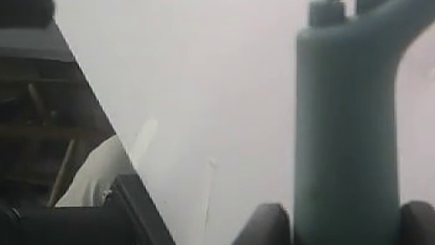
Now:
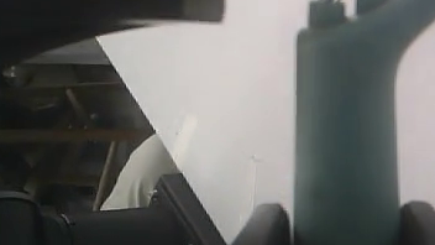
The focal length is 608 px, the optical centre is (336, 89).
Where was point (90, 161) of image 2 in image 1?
[48, 158]
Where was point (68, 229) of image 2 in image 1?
[19, 223]
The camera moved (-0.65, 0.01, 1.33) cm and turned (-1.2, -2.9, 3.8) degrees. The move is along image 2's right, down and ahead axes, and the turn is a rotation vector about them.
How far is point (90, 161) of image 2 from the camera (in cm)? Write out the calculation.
In image 1: (48, 158)
Lens distortion: small
Without the rotation = (48, 158) rotated by (1.2, 2.9, -3.8) degrees = (90, 161)
Disparity in x = 90 - 90 = 0 px, too small to triangulate
Estimated depth: about 200.3 cm
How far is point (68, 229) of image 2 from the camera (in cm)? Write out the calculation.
In image 1: (19, 223)
Lens distortion: small
Without the rotation = (19, 223) rotated by (1.2, 2.9, -3.8) degrees = (67, 226)
Disparity in y = 226 - 229 = -3 px, too small to triangulate
Estimated depth: about 43.2 cm
